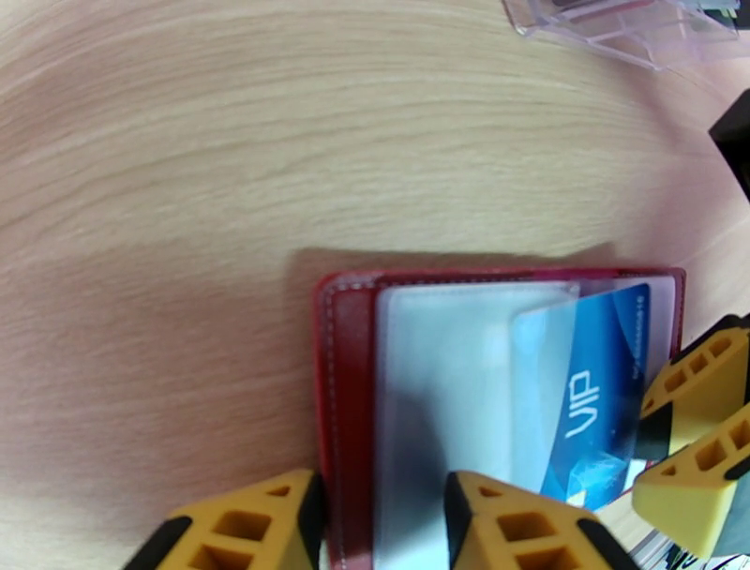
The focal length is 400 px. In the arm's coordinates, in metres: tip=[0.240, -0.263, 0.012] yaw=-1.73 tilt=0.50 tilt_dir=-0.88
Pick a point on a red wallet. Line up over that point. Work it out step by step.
Red wallet: pixel (345, 295)
Where the gripper would land: (386, 485)
Offset right in the image ≈ -0.010 m
Offset up in the image ≈ 0.048 m
Image right, in the arm's axes = (cos(yaw), sin(yaw)) = (cos(-1.73), sin(-1.73)) = (-0.159, -0.987)
Image up, in the arm's axes = (-sin(yaw), cos(yaw)) = (0.987, -0.159)
Move = offset right × image right + offset up × image up = -0.010 × (-0.159, -0.987) + 0.048 × (0.987, -0.159) = (0.049, 0.002) m
Goal = tip + move = (0.240, -0.263) + (0.049, 0.002) = (0.289, -0.261) m
Length of the move = √(0.049² + 0.002²) = 0.049 m
Lined up before the move (within 0.02 m)? 0.049 ≥ 0.02, so no
